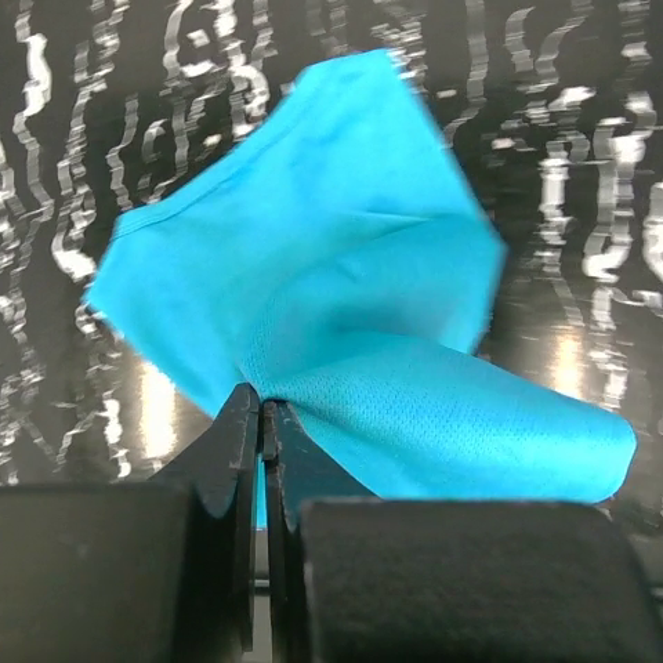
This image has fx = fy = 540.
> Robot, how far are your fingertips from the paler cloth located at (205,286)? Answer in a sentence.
Distance from the claw tips to the paler cloth located at (205,286) is estimated at 21.0 cm.
